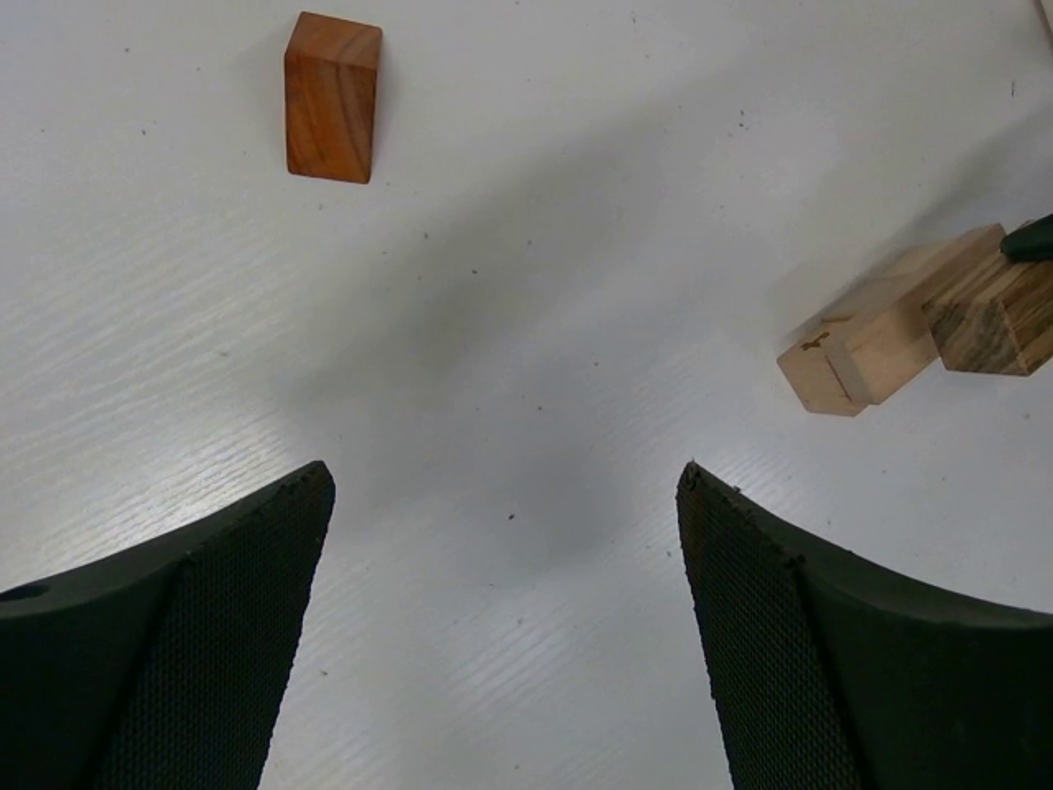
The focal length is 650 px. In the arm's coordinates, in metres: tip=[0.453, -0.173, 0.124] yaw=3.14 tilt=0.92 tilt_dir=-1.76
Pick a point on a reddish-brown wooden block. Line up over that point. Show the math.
Reddish-brown wooden block: at (334, 53)
Going straight down, the gripper lands at: (447, 446)
Offset right in the image ≈ -0.043 m
Offset up in the image ≈ 0.133 m
Image right, in the arm's axes = (cos(yaw), sin(yaw)) = (cos(3.14), sin(3.14)) = (-1.000, 0.002)
Image up, in the arm's axes = (-sin(yaw), cos(yaw)) = (-0.002, -1.000)
Move = offset right * image right + offset up * image up = -0.043 * (-1.000, 0.002) + 0.133 * (-0.002, -1.000) = (0.043, -0.133) m
New position = tip + move = (0.453, -0.173) + (0.043, -0.133) = (0.496, -0.306) m
Length of the move = sqrt(0.043^2 + (-0.133)^2) = 0.140 m
Lined up before moving (within 0.02 m)? 0.140 >= 0.02, so no
